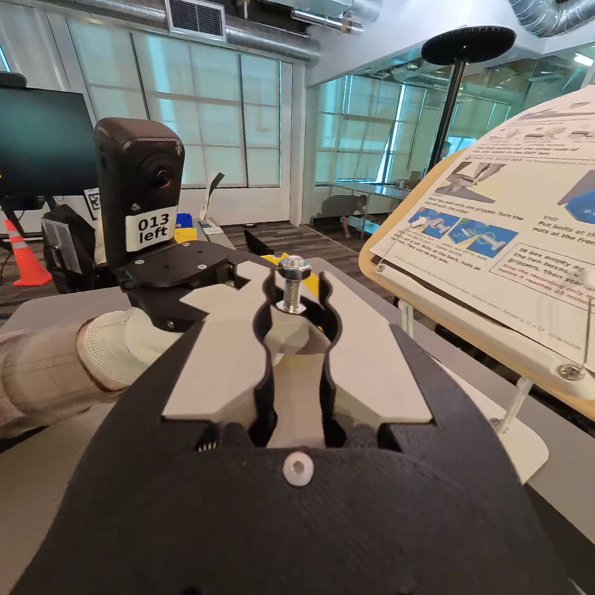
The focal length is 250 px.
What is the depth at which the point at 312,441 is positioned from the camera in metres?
0.302

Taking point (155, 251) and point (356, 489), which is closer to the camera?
point (356, 489)

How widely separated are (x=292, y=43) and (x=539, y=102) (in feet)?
11.240

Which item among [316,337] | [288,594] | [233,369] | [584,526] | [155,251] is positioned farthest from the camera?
[584,526]

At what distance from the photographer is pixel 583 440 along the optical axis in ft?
1.032

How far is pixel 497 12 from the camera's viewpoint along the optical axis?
213.7cm

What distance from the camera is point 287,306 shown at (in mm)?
149

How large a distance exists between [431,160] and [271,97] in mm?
4374

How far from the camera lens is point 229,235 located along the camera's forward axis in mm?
4672

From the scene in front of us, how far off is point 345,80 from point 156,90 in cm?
331.8

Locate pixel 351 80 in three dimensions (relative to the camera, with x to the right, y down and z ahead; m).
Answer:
(1.030, -4.127, 4.753)

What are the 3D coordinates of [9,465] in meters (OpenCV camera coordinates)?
(-0.309, 0.181, 0.268)

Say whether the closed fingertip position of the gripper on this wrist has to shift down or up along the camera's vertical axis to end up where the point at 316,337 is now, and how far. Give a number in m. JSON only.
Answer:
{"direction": "down", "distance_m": 0.037}

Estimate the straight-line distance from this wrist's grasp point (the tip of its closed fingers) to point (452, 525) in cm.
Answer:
12.5

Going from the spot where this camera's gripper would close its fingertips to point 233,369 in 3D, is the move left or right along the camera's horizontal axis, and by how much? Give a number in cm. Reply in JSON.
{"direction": "left", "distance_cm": 1.9}

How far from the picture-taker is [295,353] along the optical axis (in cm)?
13.9

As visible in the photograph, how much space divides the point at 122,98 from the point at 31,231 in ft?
7.606

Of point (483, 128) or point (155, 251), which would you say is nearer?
point (155, 251)

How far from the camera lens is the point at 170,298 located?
0.151m

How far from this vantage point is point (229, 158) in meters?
4.701

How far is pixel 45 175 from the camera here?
265.1cm

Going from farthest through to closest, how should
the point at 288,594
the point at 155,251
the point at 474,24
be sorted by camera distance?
1. the point at 474,24
2. the point at 155,251
3. the point at 288,594

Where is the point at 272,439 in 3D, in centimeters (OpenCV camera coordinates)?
(-3.1, 17.2, 30.2)

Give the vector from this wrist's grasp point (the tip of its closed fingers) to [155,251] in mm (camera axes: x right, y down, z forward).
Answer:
(-108, -20, 37)

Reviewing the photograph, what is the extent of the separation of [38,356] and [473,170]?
516 millimetres

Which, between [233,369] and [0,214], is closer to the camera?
[233,369]

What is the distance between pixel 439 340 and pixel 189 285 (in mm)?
474
